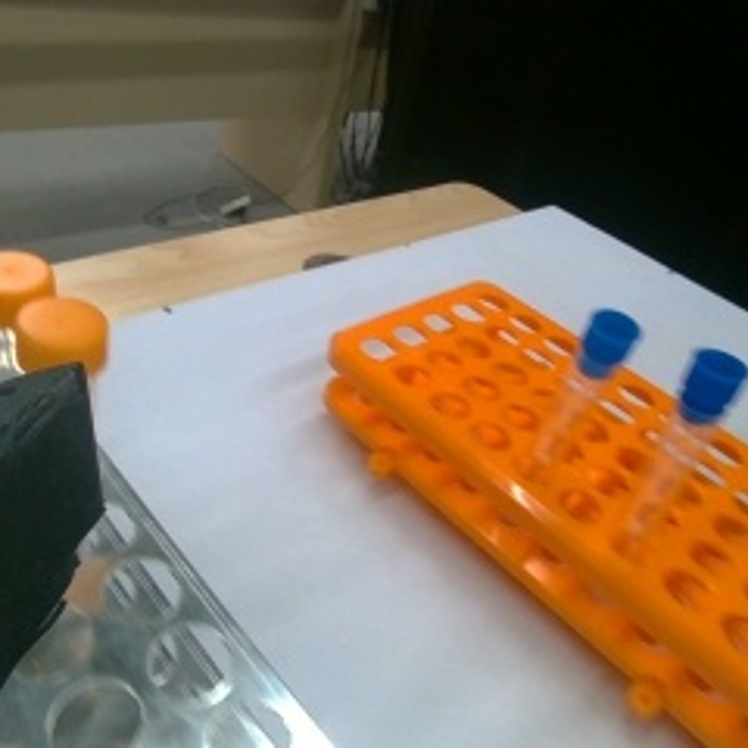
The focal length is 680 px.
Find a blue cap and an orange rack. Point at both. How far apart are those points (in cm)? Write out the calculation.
Blue cap: at (612, 328), depth ≈ 21.1 cm
Orange rack: at (715, 615), depth ≈ 22.8 cm
Gap across the image ≈ 10.5 cm
Depth gap = 22.8 - 21.1 = 1.7 cm
Total distance = √(gap across the image² + depth gap²) = √(10.5² + 1.7²) = 10.6 cm
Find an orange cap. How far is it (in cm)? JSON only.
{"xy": [10, 275], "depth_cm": 17.0}
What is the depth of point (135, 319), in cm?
37.8
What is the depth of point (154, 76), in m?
1.492
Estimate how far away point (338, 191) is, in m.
1.985
